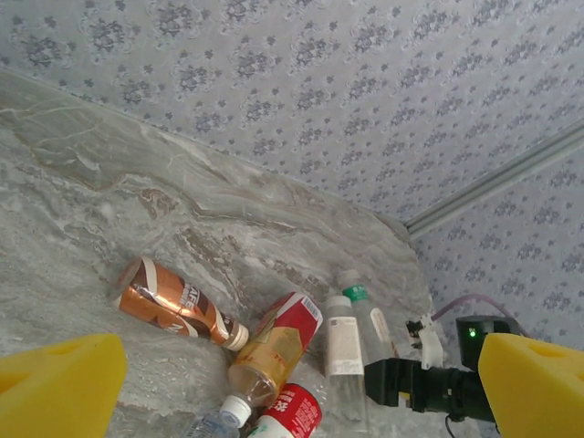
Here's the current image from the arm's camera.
- Going sideways from the right border of the picture to the white cap at (234, 405), would the path cross the white bottle at (345, 373)'s horizontal position?
- Yes.
- Which of the white bottle at (345, 373) or the white cap at (234, 405) could be slid right, as the camera sees it, without getting any closer to the other?
- The white bottle.
